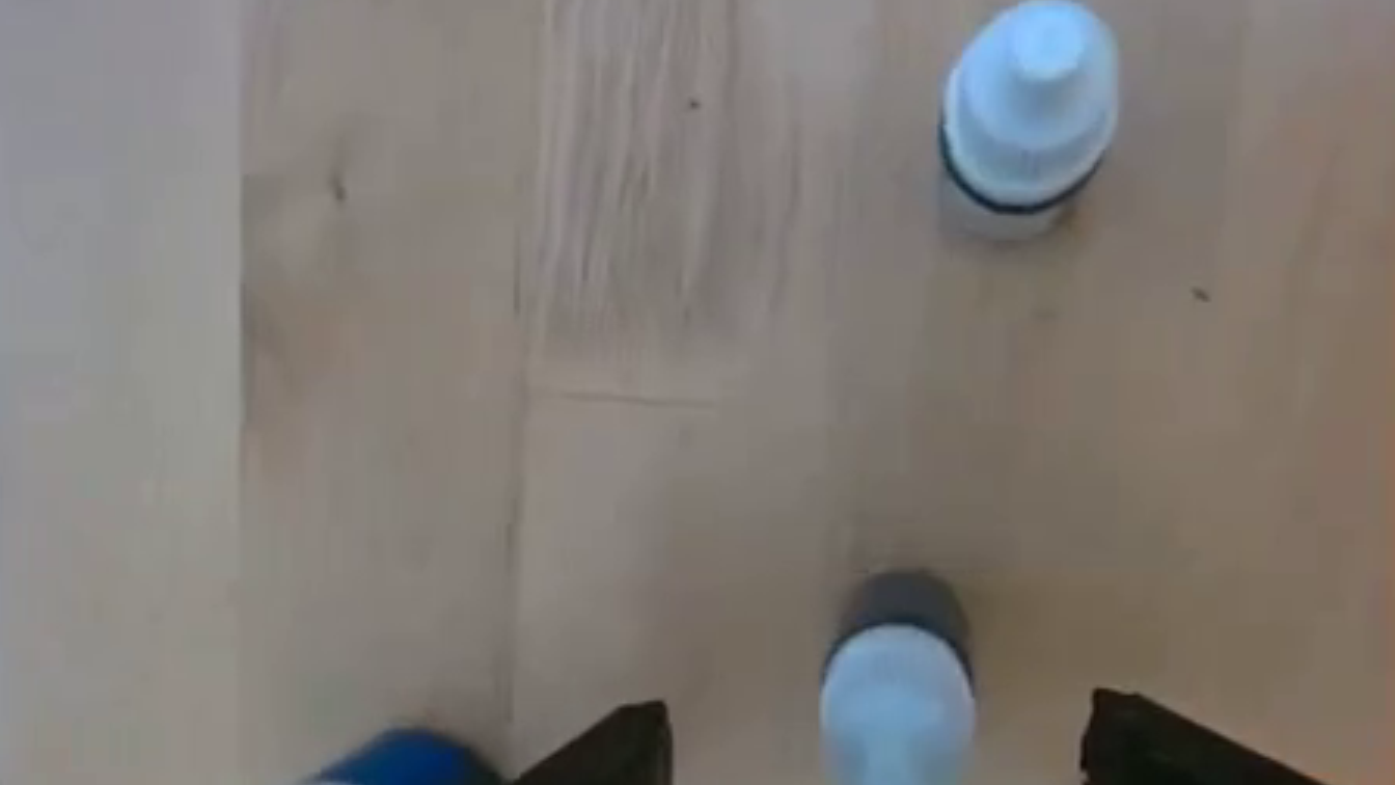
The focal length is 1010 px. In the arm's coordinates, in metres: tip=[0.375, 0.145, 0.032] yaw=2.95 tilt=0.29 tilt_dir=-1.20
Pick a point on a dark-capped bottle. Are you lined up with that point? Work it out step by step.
Dark-capped bottle: pixel (898, 693)
Going straight down, the gripper lands at: (870, 722)
Gap right in the image: about 0.003 m
Gap up in the image: about 0.004 m
Image right, in the arm's axes = (cos(yaw), sin(yaw)) = (cos(2.95), sin(2.95)) = (-0.982, 0.190)
Image up, in the arm's axes = (-sin(yaw), cos(yaw)) = (-0.190, -0.982)
Move = gap right * image right + gap up * image up = 0.003 * (-0.982, 0.190) + 0.004 * (-0.190, -0.982) = (-0.004, -0.003) m
New position = tip + move = (0.375, 0.145) + (-0.004, -0.003) = (0.371, 0.142) m
Distance to move = sqrt((-0.004)^2 + (-0.003)^2) = 0.005 m
Lined up (within 0.02 m)? 0.005 < 0.02, so yes
